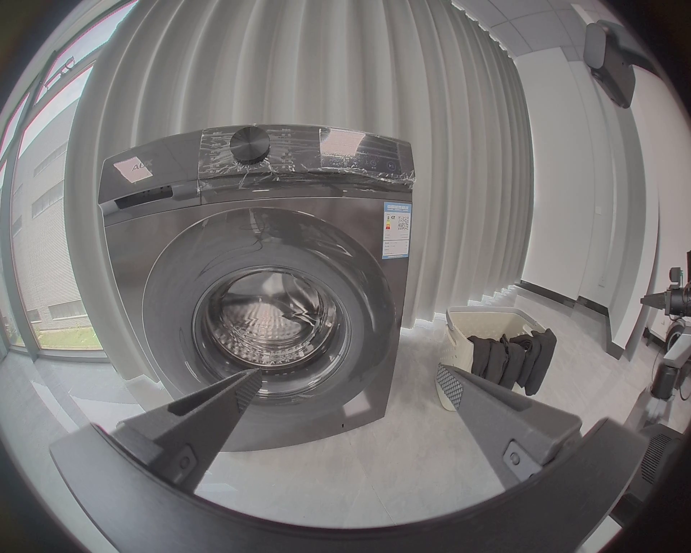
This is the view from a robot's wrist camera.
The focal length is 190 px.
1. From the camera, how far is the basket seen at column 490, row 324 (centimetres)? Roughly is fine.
About 67 cm from the camera.
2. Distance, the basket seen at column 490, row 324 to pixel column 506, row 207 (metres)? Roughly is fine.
Around 1.19 m, point to point.
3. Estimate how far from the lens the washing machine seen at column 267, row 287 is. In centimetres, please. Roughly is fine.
About 35 cm.
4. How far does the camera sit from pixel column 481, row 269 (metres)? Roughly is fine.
Somewhere near 1.31 m.
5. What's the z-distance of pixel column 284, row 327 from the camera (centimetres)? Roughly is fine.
I'd say 42 cm.
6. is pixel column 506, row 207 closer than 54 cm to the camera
no
